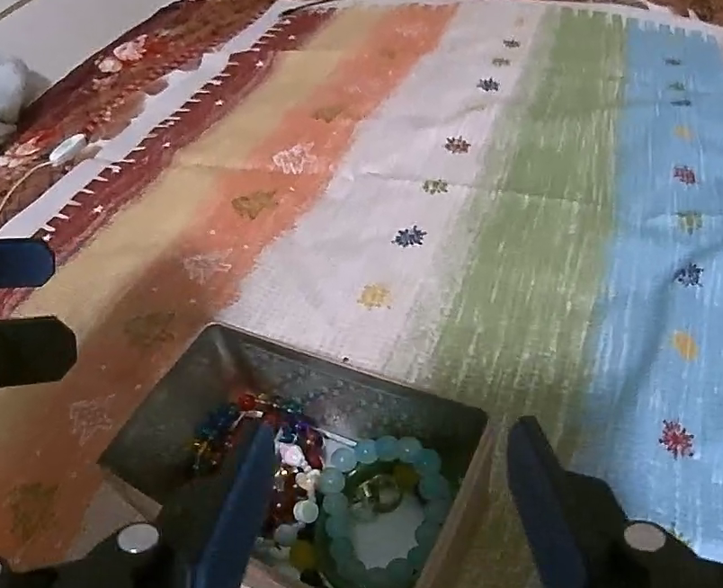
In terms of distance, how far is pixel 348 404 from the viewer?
24.9 centimetres

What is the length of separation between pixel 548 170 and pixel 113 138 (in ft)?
1.58

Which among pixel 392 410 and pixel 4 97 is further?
pixel 4 97

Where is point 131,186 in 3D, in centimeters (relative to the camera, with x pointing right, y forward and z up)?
(-22.5, 50.2, 10.5)

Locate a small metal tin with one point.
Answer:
(449,580)

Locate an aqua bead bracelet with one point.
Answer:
(386, 508)

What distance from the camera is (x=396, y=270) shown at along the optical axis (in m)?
0.36

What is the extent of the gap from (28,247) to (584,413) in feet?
0.88

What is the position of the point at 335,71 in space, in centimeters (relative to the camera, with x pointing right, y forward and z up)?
(-3.1, 58.8, 25.0)

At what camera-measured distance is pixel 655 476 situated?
22.5 centimetres

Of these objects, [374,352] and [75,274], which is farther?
[75,274]

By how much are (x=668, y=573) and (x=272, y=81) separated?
0.64 metres

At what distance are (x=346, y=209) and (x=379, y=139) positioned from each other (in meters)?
0.10

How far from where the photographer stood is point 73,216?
482mm

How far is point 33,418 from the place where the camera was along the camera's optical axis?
313 mm

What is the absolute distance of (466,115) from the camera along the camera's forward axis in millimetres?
479

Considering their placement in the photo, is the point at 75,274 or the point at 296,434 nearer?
the point at 296,434

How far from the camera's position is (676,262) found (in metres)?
0.32

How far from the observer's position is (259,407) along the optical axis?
0.29 m
